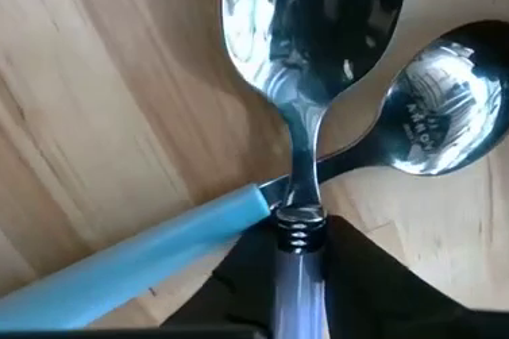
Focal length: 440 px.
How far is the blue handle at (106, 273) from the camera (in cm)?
9.3
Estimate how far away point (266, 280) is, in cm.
7.2
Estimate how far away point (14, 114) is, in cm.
8.7
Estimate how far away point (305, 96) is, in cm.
8.3
